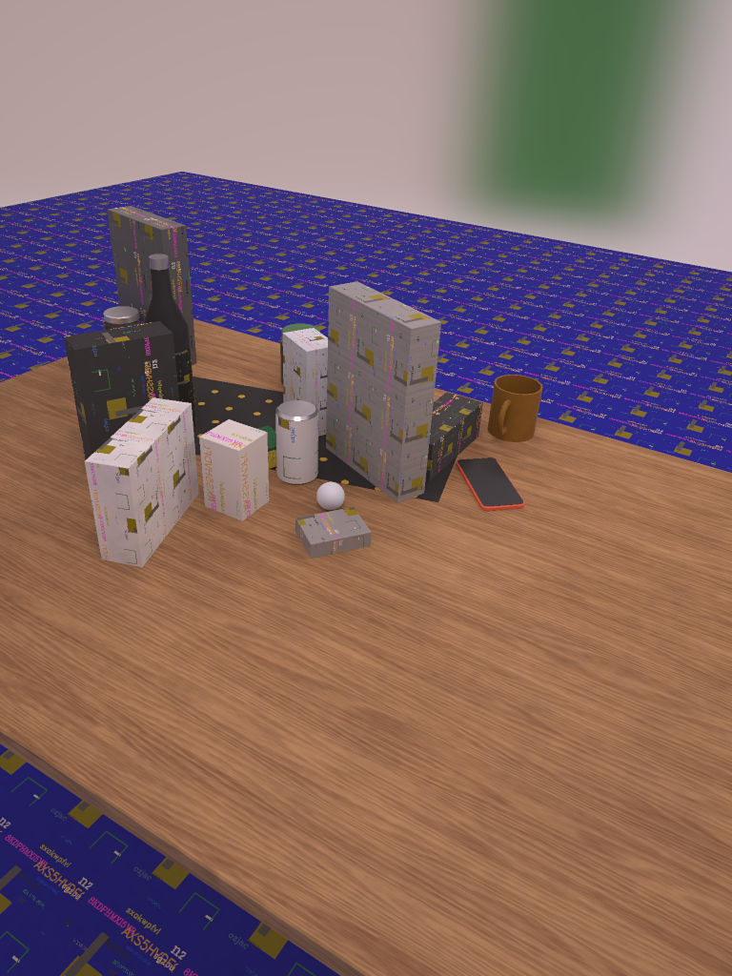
Q1. What's the distance to the point at [324, 552] from the camera position in centimetres? Return JSON.
A1. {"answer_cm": 108.2}

Q2. What's the distance to the box at pixel [143, 480] from the camera position in centimetres? Return JSON.
A2. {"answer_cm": 100.8}

Q3. What's the distance to the point at [170, 721] from the camera position in centimetres? Return JSON.
A3. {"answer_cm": 82.9}

Q4. What's the distance to the point at [334, 355] from the camera position in centimetres? Return JSON.
A4. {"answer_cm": 123.5}

Q5. What's the distance to the can at pixel [296, 441] from the camera position in centimetres? Return JSON.
A5. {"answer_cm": 119.1}

